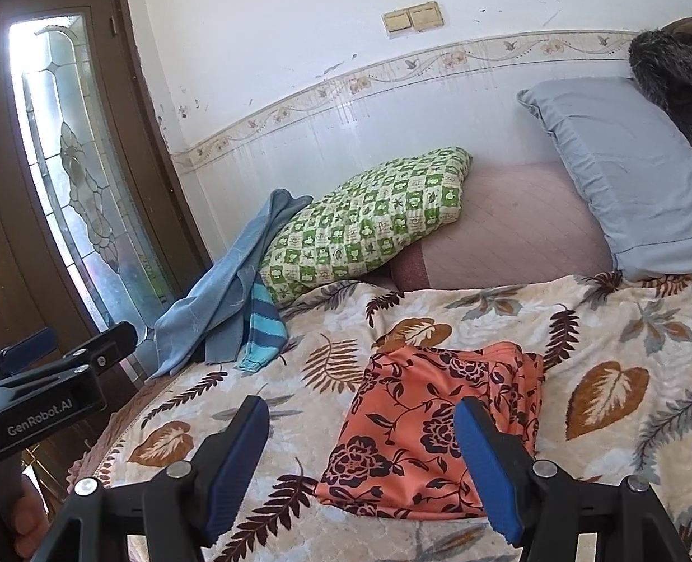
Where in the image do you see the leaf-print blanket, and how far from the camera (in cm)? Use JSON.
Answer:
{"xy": [632, 338], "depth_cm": 41.1}

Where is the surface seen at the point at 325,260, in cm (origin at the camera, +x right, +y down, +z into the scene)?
(-4.6, -4.6, 78.2)

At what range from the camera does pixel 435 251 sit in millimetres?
769

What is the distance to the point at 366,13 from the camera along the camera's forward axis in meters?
0.825

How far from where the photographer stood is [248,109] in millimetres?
1122

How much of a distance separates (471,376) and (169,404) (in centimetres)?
59.6

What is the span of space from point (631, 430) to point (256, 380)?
24.58 inches

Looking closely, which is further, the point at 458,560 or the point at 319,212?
the point at 319,212

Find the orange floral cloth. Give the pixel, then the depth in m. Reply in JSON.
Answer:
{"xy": [431, 429], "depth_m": 0.366}

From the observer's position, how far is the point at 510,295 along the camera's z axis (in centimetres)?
62.6

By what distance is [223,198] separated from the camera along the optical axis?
135.2 centimetres

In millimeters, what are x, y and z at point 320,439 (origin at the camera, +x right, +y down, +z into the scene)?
(-38, 227, 459)

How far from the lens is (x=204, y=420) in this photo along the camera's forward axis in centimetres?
55.7

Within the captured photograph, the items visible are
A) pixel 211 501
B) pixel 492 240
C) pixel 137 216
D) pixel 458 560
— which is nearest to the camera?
pixel 211 501

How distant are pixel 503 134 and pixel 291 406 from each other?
897 mm

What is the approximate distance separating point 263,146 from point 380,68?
0.508 meters

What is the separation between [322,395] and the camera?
54.7 cm

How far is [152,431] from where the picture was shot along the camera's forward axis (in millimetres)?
553

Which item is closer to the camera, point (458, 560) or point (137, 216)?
point (458, 560)
